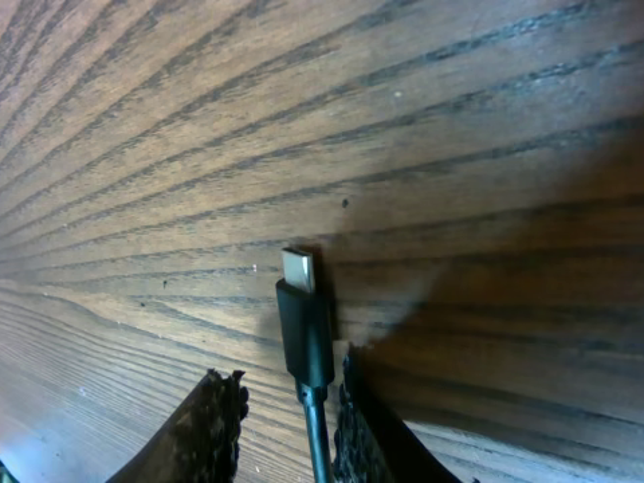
Q1. From the spot at (432, 20), how far is the spot at (416, 99)? (Unit: cm)
A1. ~1.0 cm

Q2. Say how far the spot at (281, 118) is from the spot at (593, 309). (Unit: cm)
A2. ~5.7 cm

Q3. Which has the larger depth value, the spot at (205, 81) or the spot at (432, 20)?
A3. the spot at (205, 81)

Q4. Compared with the spot at (416, 99), is the spot at (117, 298) closer to the camera? Return a boolean.
A4. false

